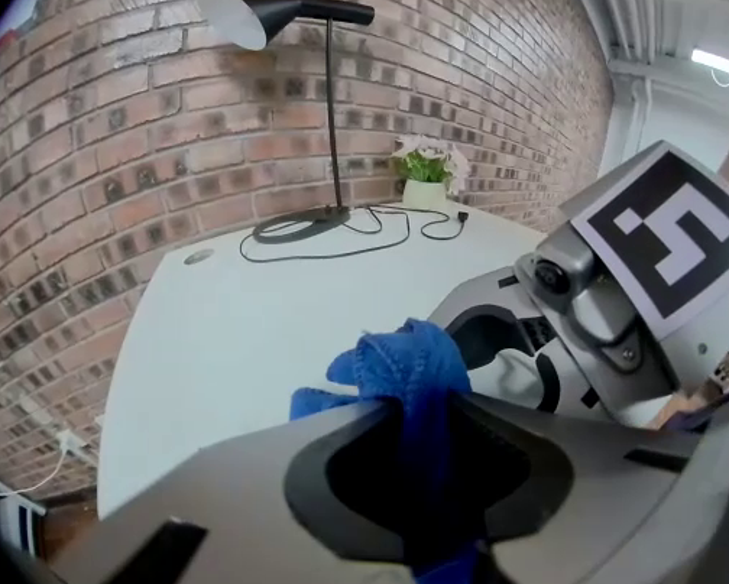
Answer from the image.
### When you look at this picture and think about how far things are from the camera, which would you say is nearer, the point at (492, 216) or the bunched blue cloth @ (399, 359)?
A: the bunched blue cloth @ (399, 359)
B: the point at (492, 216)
A

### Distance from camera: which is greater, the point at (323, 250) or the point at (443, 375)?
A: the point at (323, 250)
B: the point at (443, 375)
A

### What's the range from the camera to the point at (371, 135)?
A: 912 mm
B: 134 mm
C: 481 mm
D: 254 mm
C

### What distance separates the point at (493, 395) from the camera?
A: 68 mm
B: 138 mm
B

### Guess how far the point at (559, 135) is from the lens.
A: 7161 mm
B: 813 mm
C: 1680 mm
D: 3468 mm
B

